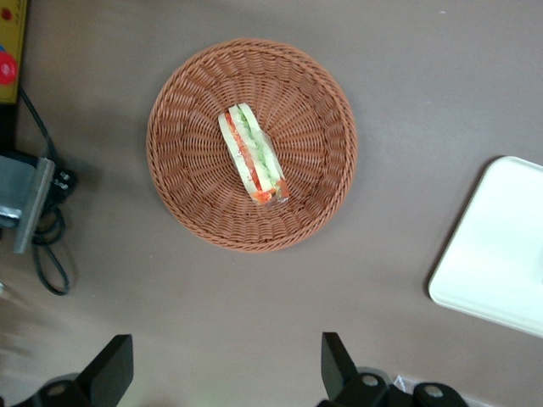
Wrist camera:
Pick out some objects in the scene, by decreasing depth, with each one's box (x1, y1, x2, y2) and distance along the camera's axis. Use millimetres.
1. white plastic tray: [429, 157, 543, 337], 553 mm
2. brown wicker basket: [147, 39, 357, 252], 483 mm
3. wrapped sandwich: [218, 103, 289, 205], 418 mm

